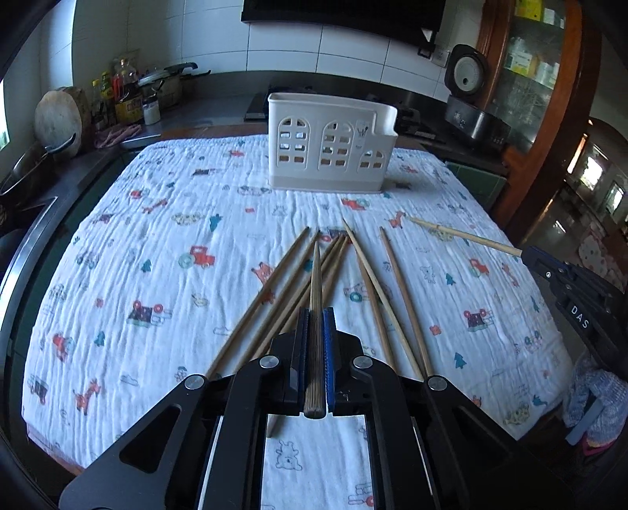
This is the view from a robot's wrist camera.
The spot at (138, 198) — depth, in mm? 325 mm
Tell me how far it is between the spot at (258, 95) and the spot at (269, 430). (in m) 1.15 m
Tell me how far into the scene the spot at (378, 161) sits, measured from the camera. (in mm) 349 mm
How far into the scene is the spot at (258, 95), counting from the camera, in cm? 89 cm
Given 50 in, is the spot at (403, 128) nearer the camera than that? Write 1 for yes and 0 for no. 1
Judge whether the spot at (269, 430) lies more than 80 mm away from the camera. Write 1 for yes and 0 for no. 1
